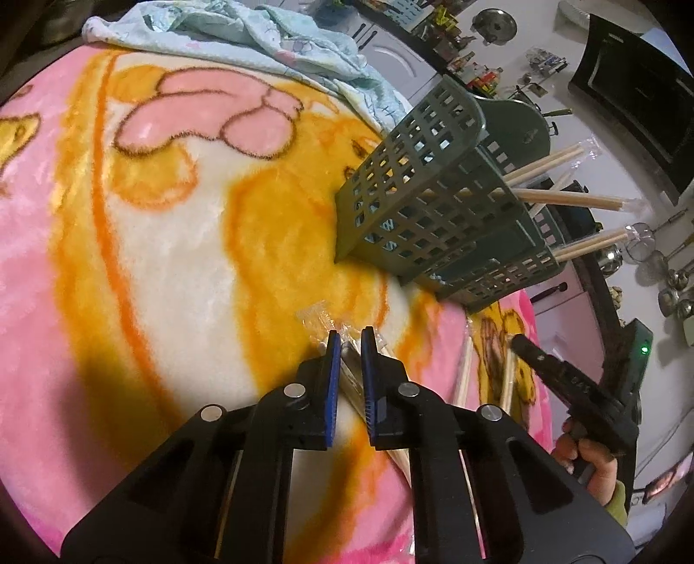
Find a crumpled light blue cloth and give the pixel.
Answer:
(260,39)

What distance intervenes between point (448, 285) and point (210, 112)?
238 millimetres

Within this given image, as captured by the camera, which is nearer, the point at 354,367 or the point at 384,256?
the point at 354,367

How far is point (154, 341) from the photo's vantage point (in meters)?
0.087

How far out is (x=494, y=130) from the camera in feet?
0.509

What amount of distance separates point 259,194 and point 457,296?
0.187m

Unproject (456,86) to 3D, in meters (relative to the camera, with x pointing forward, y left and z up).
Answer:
(0.113, -0.062, 0.107)

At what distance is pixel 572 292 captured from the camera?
0.434 metres

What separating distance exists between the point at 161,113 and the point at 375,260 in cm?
19.2

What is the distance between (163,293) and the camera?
0.098m

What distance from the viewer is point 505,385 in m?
0.225

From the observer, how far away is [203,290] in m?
0.111

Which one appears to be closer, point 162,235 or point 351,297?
point 162,235

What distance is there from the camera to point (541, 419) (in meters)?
0.294

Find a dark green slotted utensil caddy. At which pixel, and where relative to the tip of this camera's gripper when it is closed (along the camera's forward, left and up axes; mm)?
(425,203), offset (3, -42, 73)

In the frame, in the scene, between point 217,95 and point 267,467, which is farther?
point 217,95

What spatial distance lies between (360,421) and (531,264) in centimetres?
18.0

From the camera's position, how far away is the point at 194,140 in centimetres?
13.9

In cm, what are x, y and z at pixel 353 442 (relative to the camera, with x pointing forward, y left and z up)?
(12.1, -0.4, -8.7)
